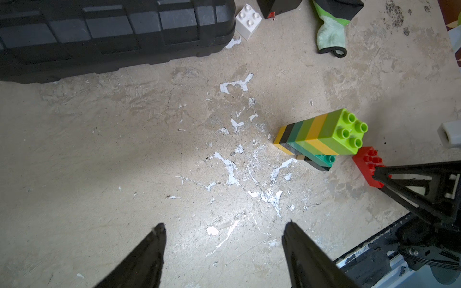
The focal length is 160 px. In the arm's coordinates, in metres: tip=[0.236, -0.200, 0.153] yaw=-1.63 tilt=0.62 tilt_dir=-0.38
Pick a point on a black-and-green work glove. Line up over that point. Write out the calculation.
Black-and-green work glove: at (336, 12)
Where the gripper would land: (207, 190)
Gap right in the image: about 0.221 m
Gap up in the image: about 0.281 m
Image right, in the arm's axes = (cos(yaw), sin(yaw)) = (cos(-1.63), sin(-1.63)) = (-0.059, -0.998)
Image up, in the arm's axes = (-sin(yaw), cos(yaw)) = (0.998, -0.059)
Move = gap right * image right + gap up * image up = 0.221 * (-0.059, -0.998) + 0.281 * (0.998, -0.059) = (0.267, -0.237) m
Target = tip + move = (0.236, -0.200) + (0.267, -0.237) = (0.503, -0.437) m
Length of the move = sqrt(0.267^2 + (-0.237)^2) = 0.357 m
Lined up already (within 0.02 m)? 0.357 >= 0.02, so no
